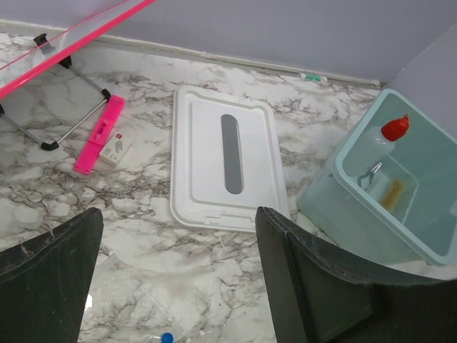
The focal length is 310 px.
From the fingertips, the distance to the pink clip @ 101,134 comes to 15.4 in.
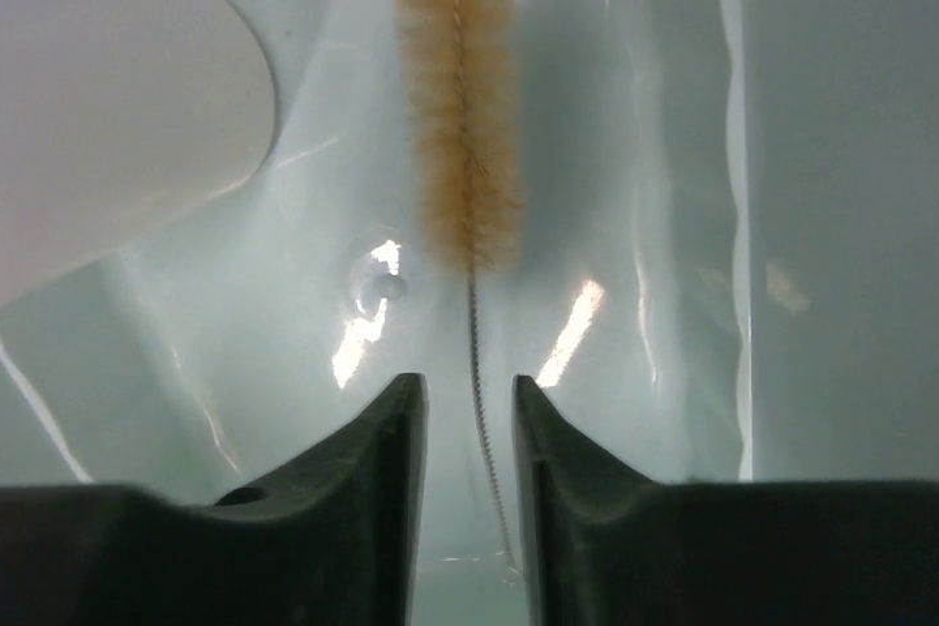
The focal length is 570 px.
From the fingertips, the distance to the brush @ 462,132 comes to 2.7 in.
